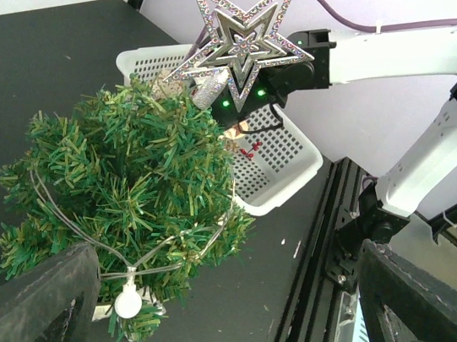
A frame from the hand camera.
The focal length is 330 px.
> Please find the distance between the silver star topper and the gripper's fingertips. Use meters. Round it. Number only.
0.13
